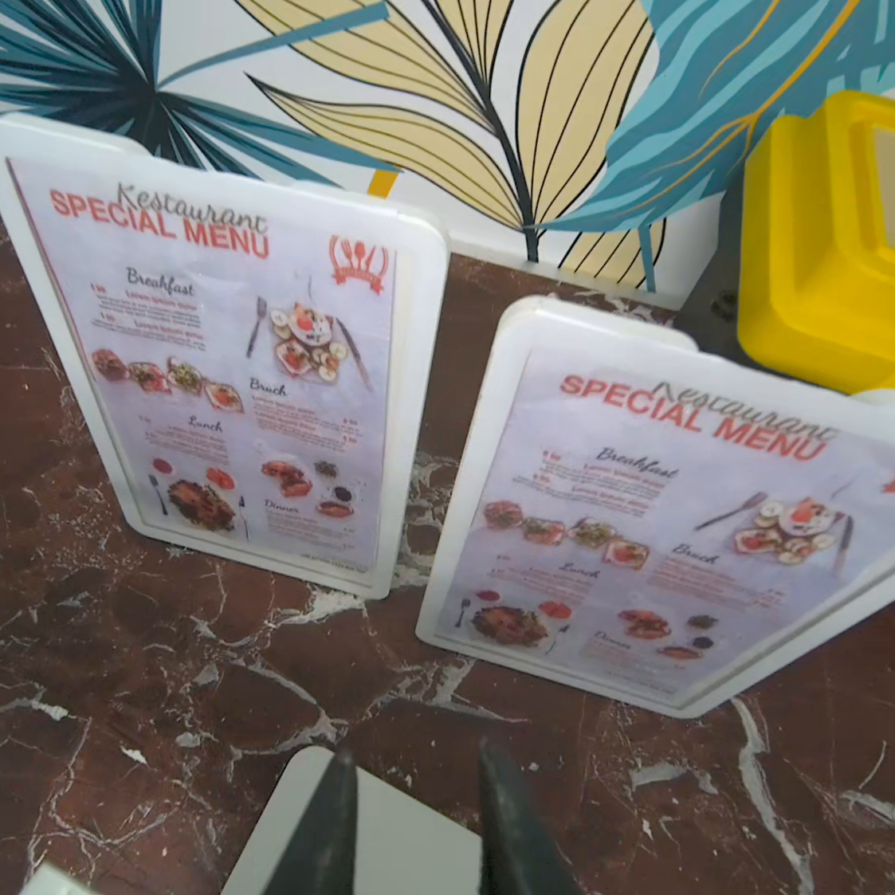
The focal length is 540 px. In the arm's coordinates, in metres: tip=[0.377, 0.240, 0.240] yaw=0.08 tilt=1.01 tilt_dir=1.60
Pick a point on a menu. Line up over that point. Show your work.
Menu: at (225, 307)
Spot straight below the gripper: (385, 807)
Offset right in the image ≈ -0.075 m
Offset up in the image ≈ 0.154 m
Image right, in the arm's axes = (cos(yaw), sin(yaw)) = (cos(0.08), sin(0.08)) = (0.997, 0.080)
Image up, in the arm's axes = (-sin(yaw), cos(yaw)) = (-0.080, 0.997)
Move = offset right × image right + offset up × image up = -0.075 × (0.997, 0.080) + 0.154 × (-0.080, 0.997) = (-0.087, 0.148) m
New position = tip + move = (0.377, 0.240) + (-0.087, 0.148) = (0.290, 0.388) m
Distance to move = √((-0.087)² + 0.148²) = 0.172 m
Already lined up (within 0.02 m)? 0.172 ≥ 0.02, so no
